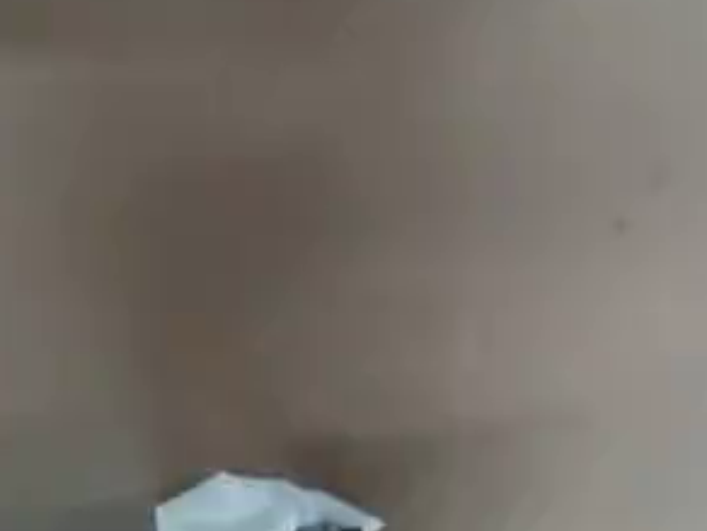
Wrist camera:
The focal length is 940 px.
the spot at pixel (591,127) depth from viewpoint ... 14 centimetres
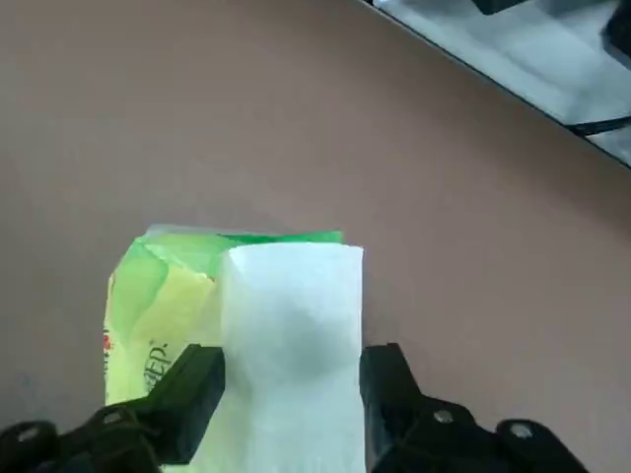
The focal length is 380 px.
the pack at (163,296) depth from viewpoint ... 16 centimetres
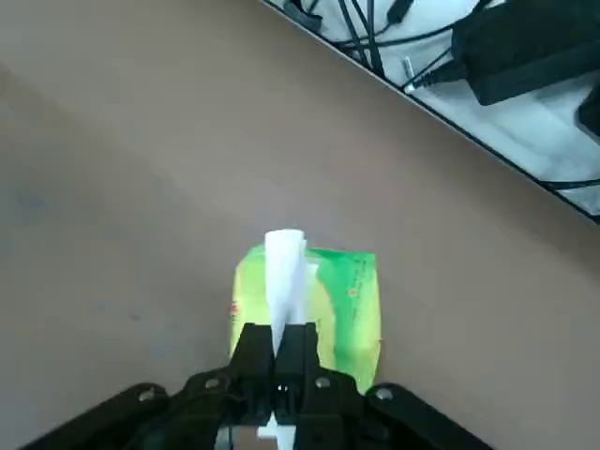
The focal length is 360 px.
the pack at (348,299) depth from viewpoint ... 27 centimetres
